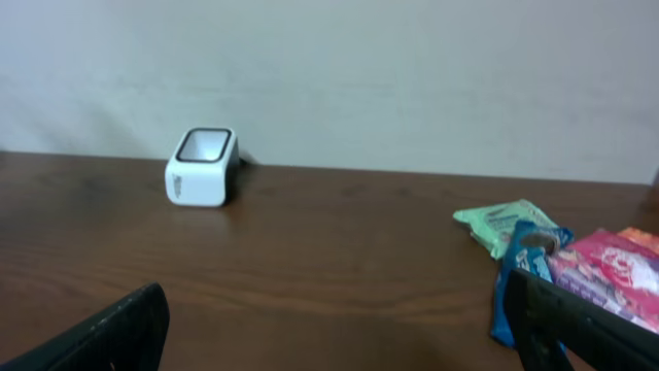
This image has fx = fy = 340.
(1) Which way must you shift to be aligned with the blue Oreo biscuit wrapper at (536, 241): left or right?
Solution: Right.
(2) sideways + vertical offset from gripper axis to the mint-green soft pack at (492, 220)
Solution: Right 0.212 meters / down 0.149 meters.
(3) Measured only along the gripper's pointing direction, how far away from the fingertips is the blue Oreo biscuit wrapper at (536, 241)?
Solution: 0.231 meters.
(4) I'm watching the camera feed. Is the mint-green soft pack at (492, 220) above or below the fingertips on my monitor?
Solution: Above.
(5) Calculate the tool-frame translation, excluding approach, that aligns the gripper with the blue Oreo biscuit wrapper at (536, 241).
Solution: Right 0.226 meters / down 0.134 meters.
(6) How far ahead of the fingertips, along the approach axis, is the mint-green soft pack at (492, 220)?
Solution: 0.301 meters.
